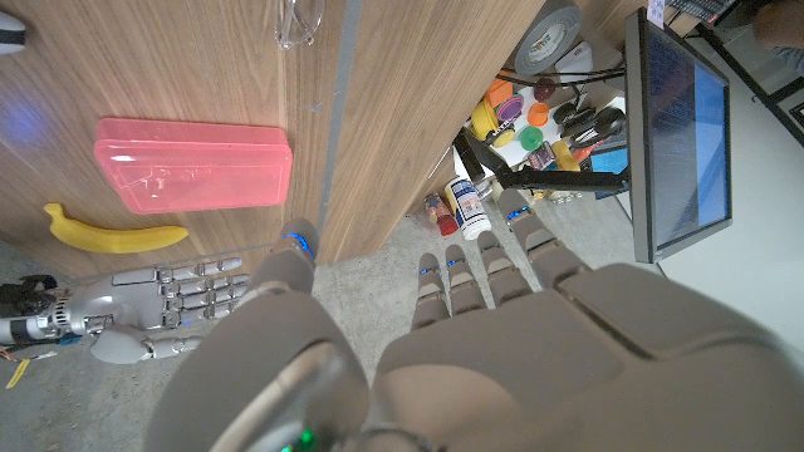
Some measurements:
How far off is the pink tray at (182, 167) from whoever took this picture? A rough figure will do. 34 centimeters.
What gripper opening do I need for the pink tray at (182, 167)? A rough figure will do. 12 centimeters.
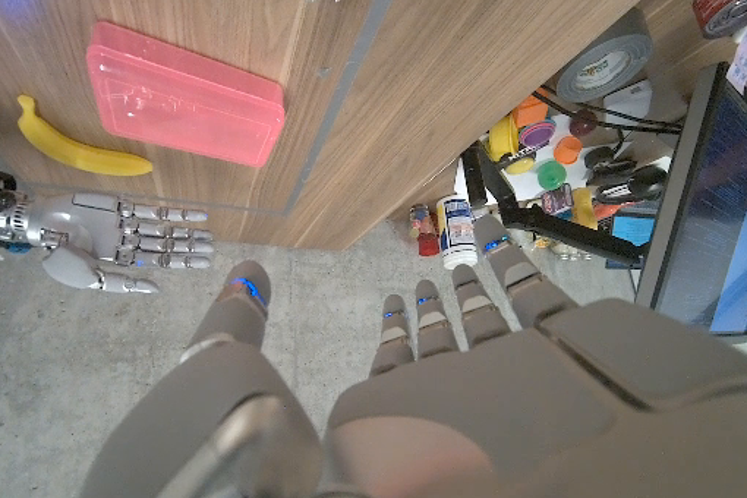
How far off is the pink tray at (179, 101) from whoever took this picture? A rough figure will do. 37 centimeters.
